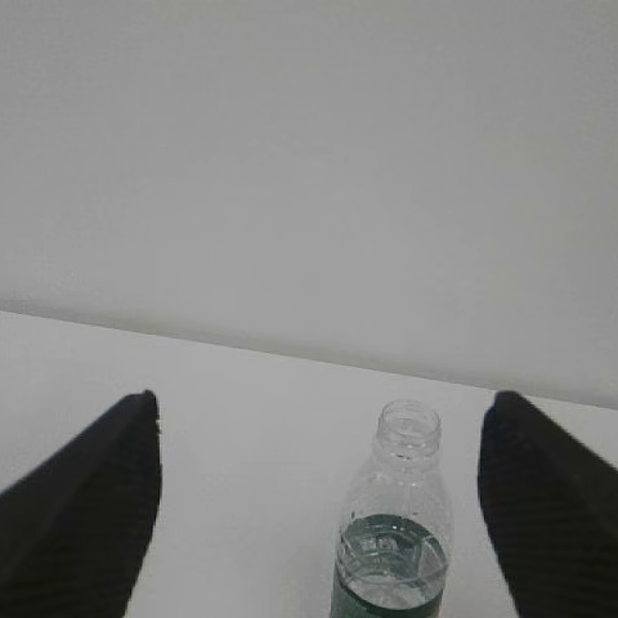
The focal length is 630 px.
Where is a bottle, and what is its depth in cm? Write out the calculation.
Pixel: (393, 552)
Edge pixels: (344, 506), (452, 516)
Apparent span = √((452 − 344)² + (516 − 506)²) = 108 px
Actual span ≈ 5.4 cm
Distance from the camera = focal length × actual span ÷ apparent span = 630 × 5.4 ÷ 108 = 31.5 cm
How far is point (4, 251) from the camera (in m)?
0.670
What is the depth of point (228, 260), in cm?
61.7
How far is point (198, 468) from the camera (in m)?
0.502
